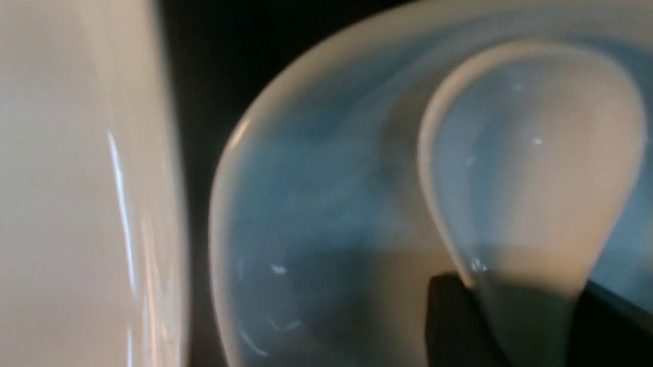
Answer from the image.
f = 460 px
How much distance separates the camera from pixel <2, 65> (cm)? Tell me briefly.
Measured from the camera, pixel <2, 65> is 10.9 centimeters away.

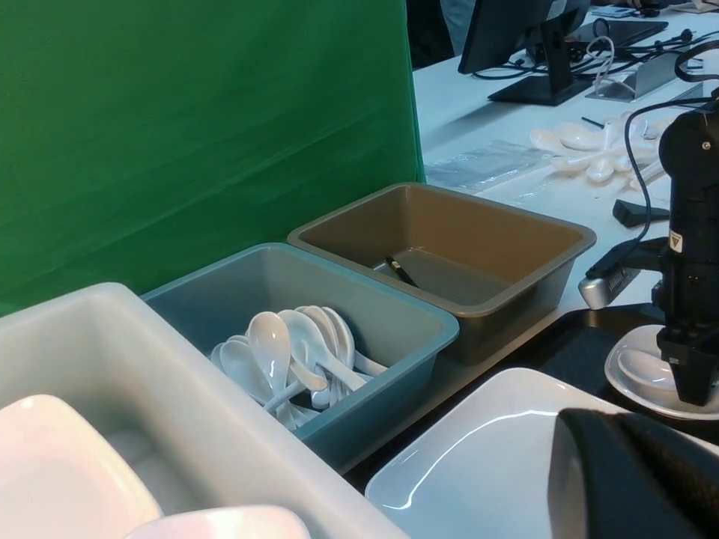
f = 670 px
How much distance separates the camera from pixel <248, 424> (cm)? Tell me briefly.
Measured from the camera, pixel <248, 424> is 44.8 centimeters away.

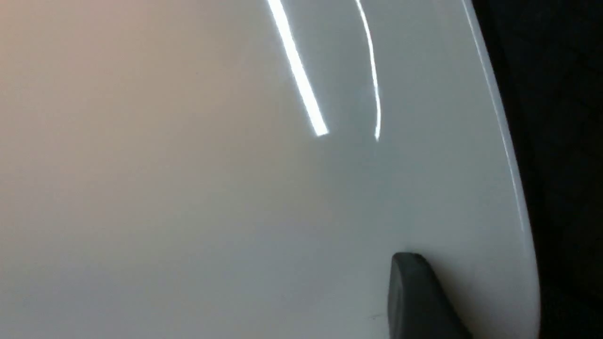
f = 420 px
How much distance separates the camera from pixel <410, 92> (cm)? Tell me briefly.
Measured from the camera, pixel <410, 92> is 12.6 centimeters away.

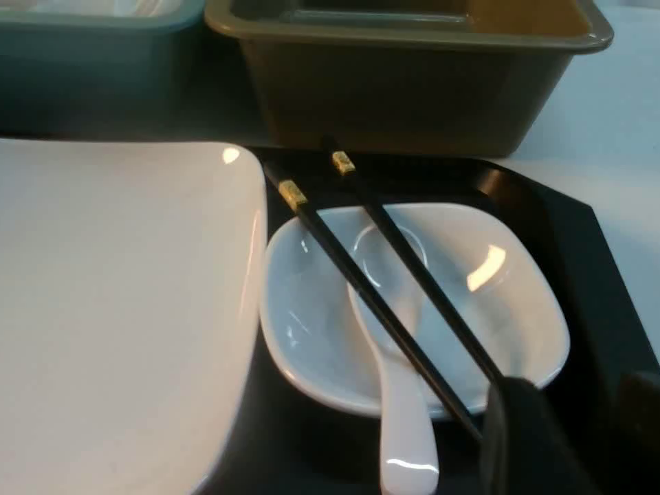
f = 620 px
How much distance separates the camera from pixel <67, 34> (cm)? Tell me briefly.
Measured from the camera, pixel <67, 34> is 35.7 centimeters away.

